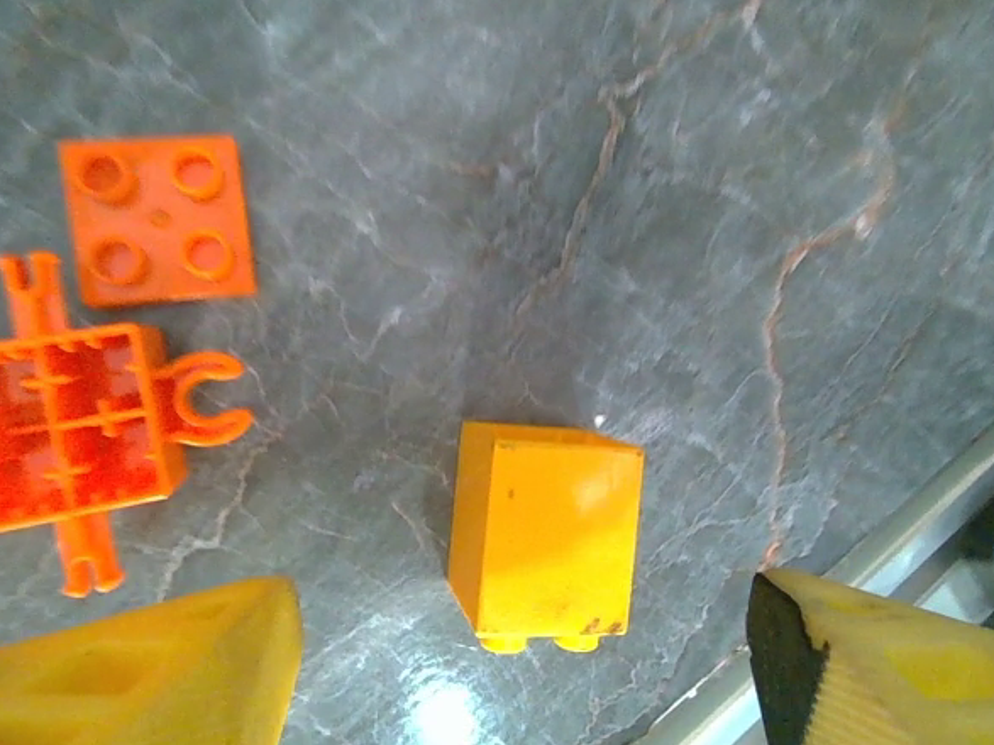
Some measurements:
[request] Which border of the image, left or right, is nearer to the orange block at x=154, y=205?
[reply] left
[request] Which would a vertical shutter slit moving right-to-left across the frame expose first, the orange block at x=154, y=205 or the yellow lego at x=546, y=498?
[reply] the yellow lego
